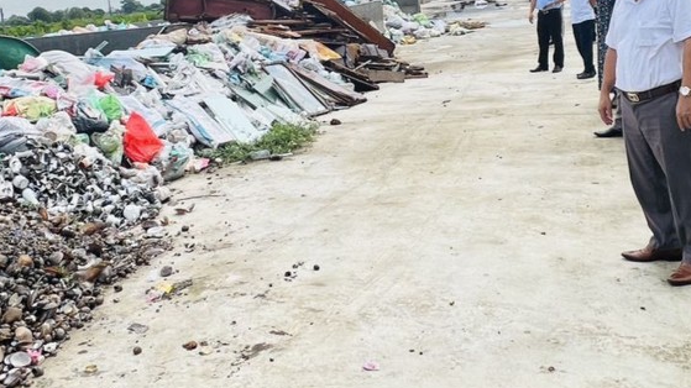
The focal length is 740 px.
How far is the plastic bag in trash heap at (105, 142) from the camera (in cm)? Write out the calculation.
Opposite edges: (116, 121), (116, 163)
True span ≈ 39.4 cm
Span in pixels = 163 − 121 = 42 px
Depth = focal length × true span / span in pixels = 740 × 39.4 / 42 = 694.2 cm
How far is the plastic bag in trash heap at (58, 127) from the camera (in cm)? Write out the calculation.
Opposite edges: (35, 127), (74, 127)
True span ≈ 35.9 cm
Span in pixels = 74 − 35 = 39 px
Depth = focal length × true span / span in pixels = 740 × 35.9 / 39 = 681.2 cm
